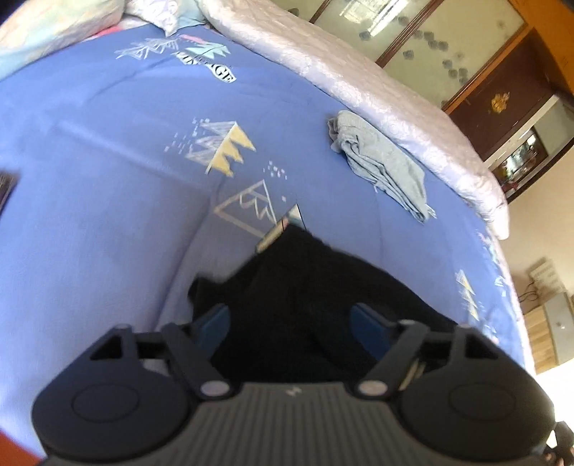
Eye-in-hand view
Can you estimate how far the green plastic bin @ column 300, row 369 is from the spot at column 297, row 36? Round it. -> not in this picture
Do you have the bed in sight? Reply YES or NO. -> YES
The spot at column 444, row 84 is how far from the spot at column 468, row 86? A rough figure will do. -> about 236 mm
